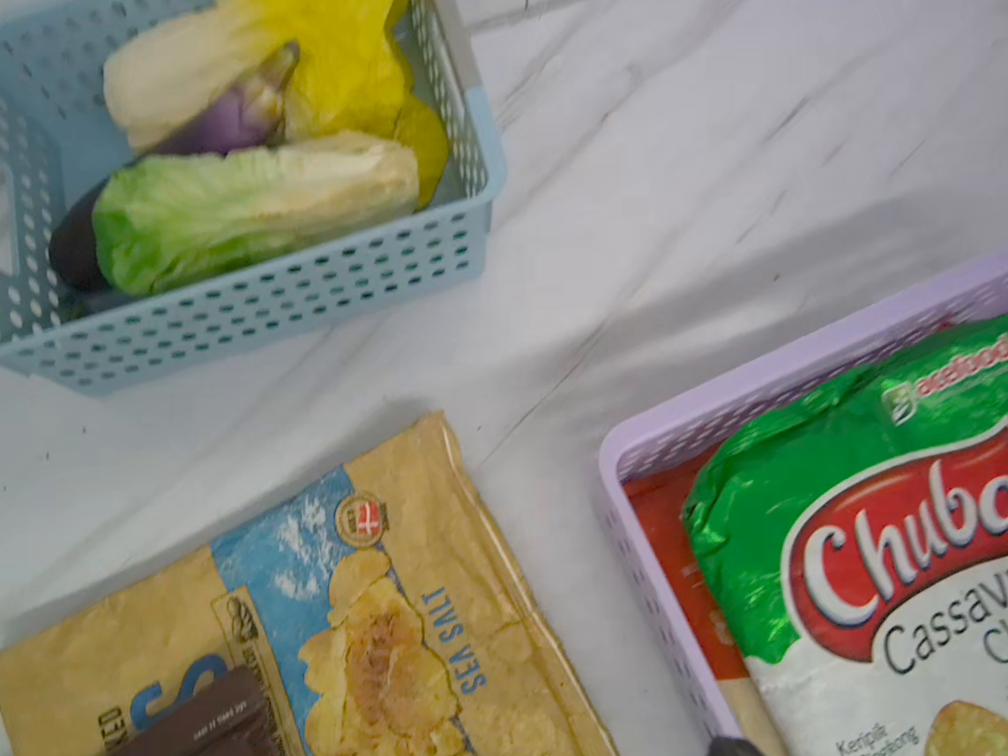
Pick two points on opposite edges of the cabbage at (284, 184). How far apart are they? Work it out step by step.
True span ~ 17.6 cm
Edges: (96, 244), (404, 146)
Apparent span = sqrt((404 - 96)**2 + (244 - 146)**2) = 323 px
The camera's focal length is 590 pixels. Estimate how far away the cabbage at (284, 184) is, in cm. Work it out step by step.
Depth = focal length * true span / apparent span = 590 * 17.6 / 323 = 32.1 cm
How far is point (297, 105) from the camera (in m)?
0.343
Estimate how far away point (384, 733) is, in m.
0.300
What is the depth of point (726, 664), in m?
0.285
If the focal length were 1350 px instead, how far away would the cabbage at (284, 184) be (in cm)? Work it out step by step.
Depth = focal length * true span / apparent span = 1350 * 17.6 / 323 = 73.6 cm
